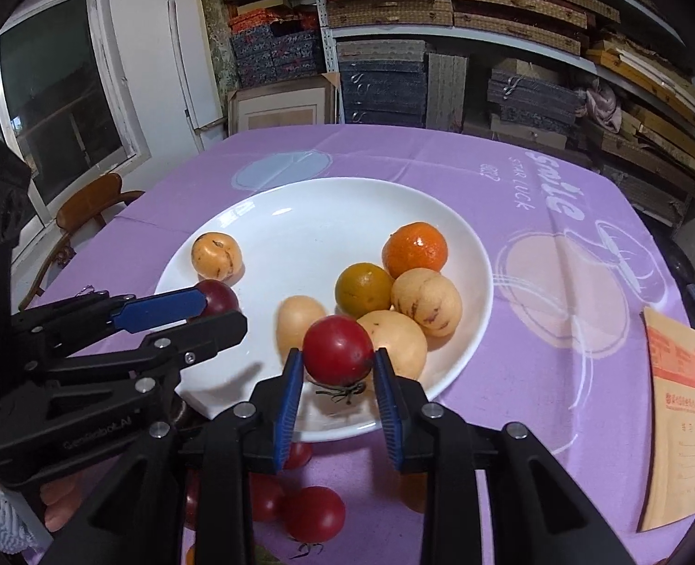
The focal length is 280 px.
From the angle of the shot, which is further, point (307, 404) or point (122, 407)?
point (307, 404)

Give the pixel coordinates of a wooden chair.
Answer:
(92, 200)

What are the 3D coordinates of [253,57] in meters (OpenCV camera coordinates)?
(-0.504, -1.254, 1.135)

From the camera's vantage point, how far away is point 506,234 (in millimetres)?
264

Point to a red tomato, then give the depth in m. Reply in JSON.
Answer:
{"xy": [338, 350], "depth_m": 0.112}

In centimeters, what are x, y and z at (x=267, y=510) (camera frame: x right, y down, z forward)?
(-3.8, 11.1, 10.1)

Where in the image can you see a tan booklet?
(674, 422)

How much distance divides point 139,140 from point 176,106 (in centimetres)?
25.8

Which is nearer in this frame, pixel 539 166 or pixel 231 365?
pixel 231 365

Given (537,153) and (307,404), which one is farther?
(537,153)

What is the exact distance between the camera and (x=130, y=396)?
0.060 m

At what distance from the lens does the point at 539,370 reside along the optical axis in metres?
0.160

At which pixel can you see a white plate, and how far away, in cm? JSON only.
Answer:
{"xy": [305, 223], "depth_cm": 28.2}

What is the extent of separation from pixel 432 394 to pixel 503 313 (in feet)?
0.376

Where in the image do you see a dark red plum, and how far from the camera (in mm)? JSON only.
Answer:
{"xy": [219, 297], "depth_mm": 177}

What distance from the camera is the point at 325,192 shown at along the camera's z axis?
0.289m

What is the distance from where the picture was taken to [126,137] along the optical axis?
0.925 m

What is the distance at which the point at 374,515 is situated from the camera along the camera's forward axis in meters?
0.114

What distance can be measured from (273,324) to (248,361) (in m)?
0.035

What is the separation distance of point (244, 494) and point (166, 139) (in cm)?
155.6

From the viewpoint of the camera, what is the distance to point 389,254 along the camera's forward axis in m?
0.189

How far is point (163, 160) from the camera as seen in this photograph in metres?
1.108
